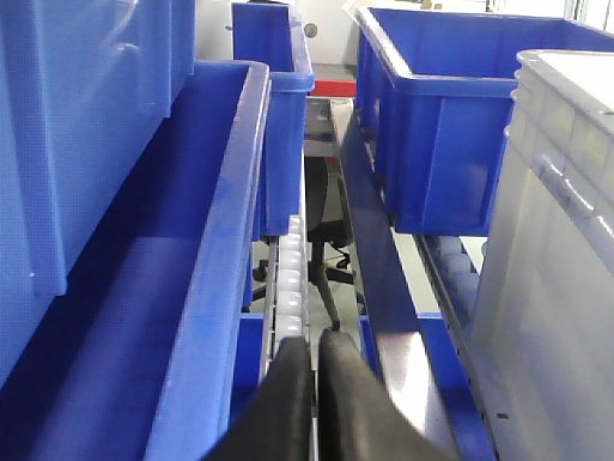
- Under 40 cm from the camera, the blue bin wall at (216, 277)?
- Yes.
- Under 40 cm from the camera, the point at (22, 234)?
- Yes.
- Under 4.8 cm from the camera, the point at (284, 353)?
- No.
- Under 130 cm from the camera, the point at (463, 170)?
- Yes.
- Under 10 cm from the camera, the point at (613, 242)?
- No.
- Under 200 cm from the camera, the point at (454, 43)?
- Yes.
